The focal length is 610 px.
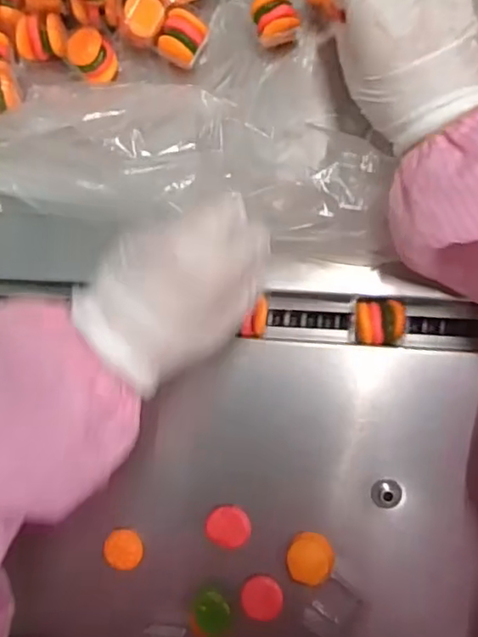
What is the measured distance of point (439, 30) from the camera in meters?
0.337

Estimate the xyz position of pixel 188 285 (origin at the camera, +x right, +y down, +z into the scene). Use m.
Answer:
(-0.025, -0.016, 0.303)

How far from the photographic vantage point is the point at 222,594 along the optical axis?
0.408 meters

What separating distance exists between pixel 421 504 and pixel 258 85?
46.7 centimetres

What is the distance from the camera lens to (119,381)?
299mm

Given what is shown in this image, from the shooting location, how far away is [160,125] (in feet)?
1.262

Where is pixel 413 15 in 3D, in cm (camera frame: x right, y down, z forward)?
(9.5, -16.6, 33.5)

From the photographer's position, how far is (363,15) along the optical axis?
343mm

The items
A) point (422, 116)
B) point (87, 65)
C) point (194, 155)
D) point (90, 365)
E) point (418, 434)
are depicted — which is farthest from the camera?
point (418, 434)

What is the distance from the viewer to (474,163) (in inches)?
12.16

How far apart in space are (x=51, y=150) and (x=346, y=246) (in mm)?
208

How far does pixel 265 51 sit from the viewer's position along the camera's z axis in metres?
0.438

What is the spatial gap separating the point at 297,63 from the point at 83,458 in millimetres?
311

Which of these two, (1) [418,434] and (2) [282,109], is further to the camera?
(1) [418,434]

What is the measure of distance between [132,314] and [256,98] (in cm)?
21.5

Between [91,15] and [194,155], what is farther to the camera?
[91,15]

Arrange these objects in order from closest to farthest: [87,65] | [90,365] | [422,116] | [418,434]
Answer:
[90,365] → [422,116] → [87,65] → [418,434]

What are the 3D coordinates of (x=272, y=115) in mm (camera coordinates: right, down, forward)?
(24, -144, 434)

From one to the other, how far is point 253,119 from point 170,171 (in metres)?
0.091

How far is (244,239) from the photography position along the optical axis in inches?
12.63

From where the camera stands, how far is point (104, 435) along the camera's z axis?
0.299 metres

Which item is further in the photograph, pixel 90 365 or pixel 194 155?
pixel 194 155

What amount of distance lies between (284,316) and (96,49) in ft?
0.764
